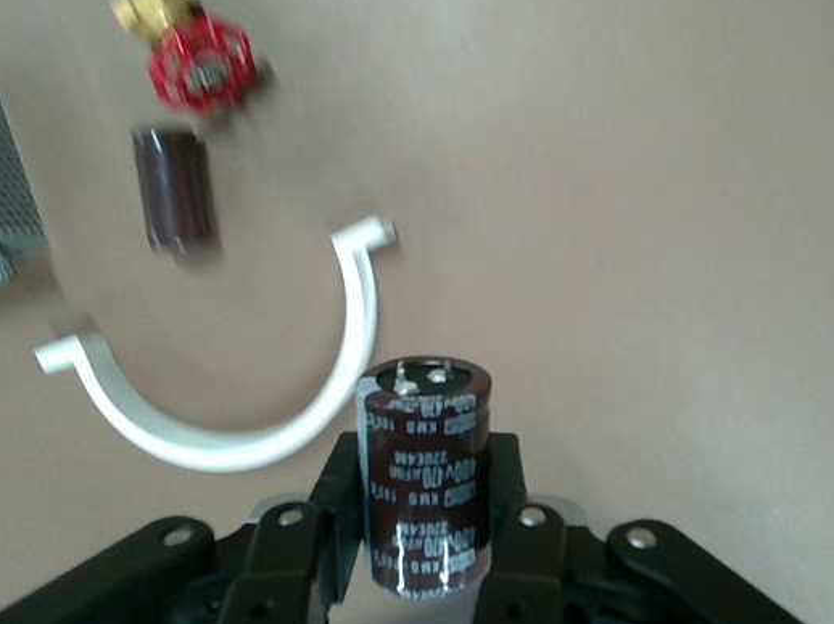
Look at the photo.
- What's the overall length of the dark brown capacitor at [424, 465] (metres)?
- Approximately 0.053 m.
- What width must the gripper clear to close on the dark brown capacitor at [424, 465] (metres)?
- Approximately 0.028 m.
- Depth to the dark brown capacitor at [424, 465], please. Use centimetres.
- Approximately 13.1 cm.
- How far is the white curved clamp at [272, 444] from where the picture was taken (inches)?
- Approximately 12.5 in.
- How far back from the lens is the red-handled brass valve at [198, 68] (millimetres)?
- Approximately 294 mm.
